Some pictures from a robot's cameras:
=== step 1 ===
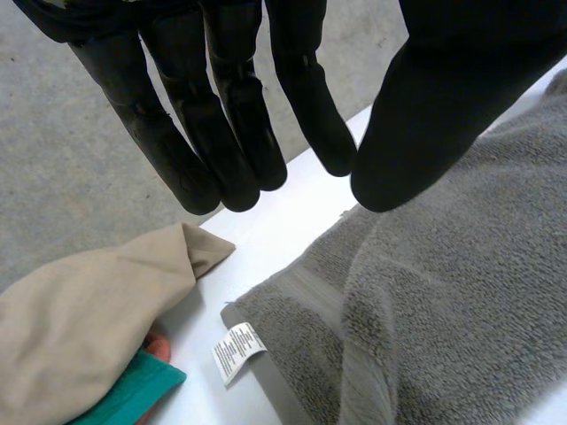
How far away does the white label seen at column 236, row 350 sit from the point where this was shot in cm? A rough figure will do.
I'd estimate 30 cm.
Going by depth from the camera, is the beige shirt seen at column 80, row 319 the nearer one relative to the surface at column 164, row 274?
Yep
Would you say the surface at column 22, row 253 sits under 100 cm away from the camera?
Yep
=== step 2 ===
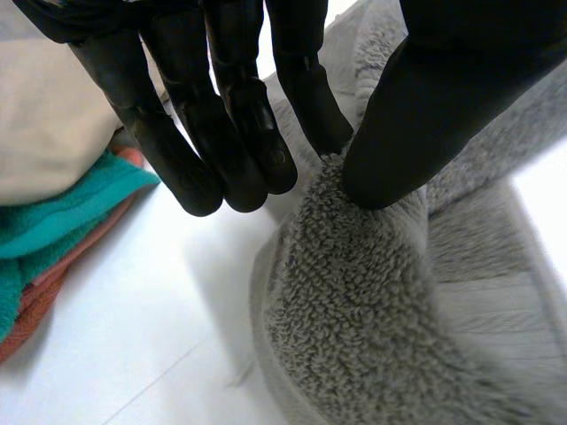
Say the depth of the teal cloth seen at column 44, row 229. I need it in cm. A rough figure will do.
Roughly 22 cm from the viewpoint.
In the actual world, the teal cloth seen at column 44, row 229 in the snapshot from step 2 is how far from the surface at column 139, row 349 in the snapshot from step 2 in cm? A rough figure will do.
~10 cm
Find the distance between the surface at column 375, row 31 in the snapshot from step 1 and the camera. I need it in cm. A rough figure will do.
About 79 cm from the camera.
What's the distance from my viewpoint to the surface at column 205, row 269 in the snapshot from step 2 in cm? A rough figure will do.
Maybe 22 cm.
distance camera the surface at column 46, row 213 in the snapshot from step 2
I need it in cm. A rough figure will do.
22 cm, roughly.
